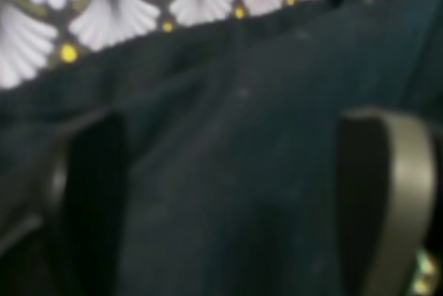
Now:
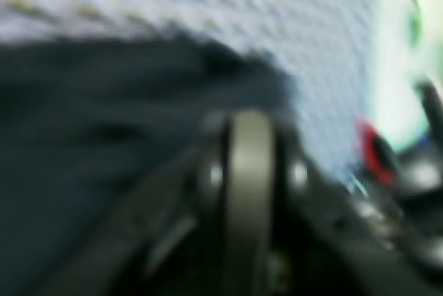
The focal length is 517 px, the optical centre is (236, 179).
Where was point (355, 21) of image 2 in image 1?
out of view
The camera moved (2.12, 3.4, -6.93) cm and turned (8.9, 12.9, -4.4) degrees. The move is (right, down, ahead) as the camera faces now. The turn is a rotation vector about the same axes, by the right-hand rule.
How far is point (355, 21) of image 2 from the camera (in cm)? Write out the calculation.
In image 1: out of view, so can't triangulate
Depth ≈ 59.0 cm
